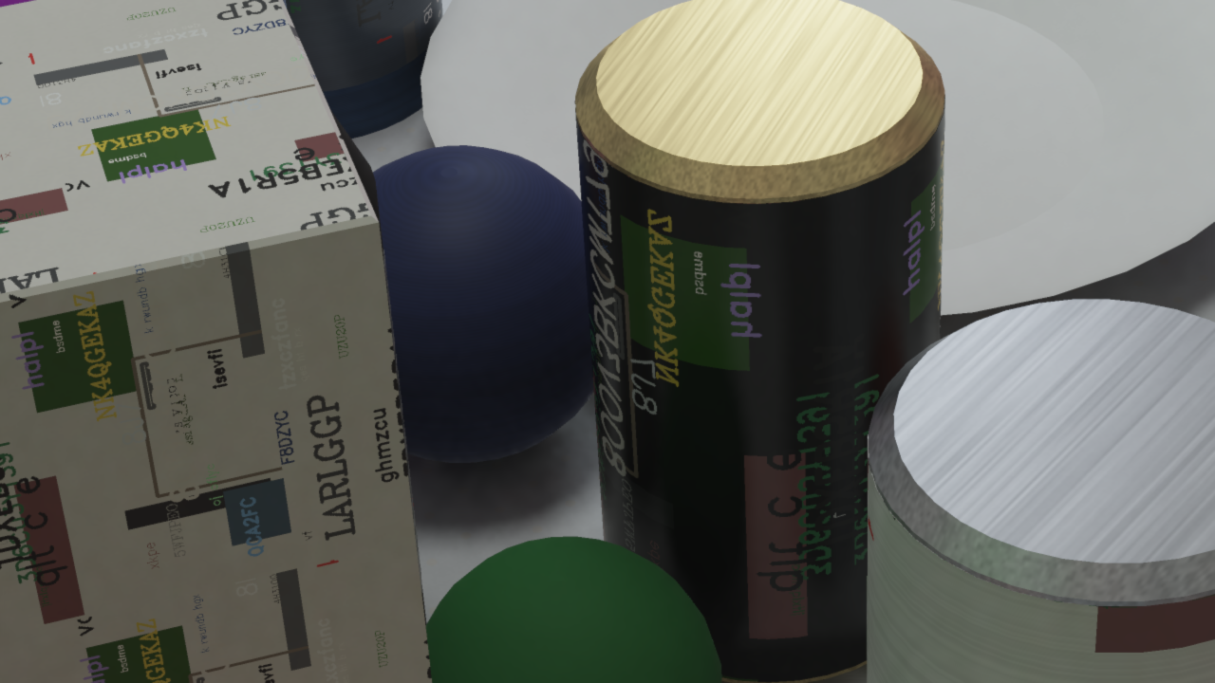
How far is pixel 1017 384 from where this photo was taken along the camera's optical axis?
48.7 cm

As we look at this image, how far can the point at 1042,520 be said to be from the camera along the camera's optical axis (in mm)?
460

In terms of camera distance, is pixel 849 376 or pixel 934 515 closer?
pixel 934 515

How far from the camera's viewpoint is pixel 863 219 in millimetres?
526

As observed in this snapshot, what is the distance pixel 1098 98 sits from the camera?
74.5cm

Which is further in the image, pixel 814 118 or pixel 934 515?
pixel 814 118

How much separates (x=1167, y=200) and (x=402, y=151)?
0.614 feet

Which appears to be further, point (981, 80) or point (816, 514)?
point (981, 80)

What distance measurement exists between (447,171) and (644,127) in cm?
9.9

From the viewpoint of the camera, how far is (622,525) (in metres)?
0.583

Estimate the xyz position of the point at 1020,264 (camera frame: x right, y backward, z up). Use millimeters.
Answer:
(92, -677, 17)

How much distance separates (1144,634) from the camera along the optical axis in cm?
45.4

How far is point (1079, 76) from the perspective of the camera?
0.753m

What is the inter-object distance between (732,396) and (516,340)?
78 mm

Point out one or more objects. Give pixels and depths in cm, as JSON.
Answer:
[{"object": "ball", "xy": [484, 301], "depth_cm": 60.8}]

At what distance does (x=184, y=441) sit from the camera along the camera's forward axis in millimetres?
422

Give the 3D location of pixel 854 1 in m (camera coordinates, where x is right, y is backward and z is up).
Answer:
(0.064, -0.787, 0.088)

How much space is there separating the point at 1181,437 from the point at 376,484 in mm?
128
